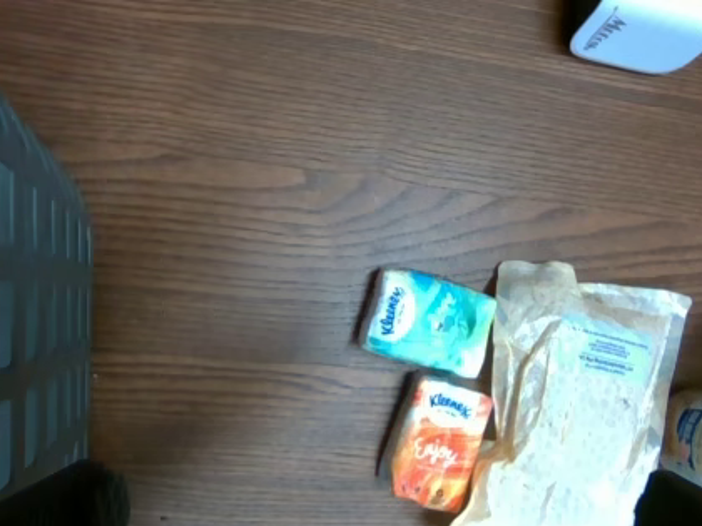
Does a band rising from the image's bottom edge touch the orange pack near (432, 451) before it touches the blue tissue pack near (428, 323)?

yes

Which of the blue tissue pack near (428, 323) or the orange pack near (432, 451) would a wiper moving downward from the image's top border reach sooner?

the blue tissue pack

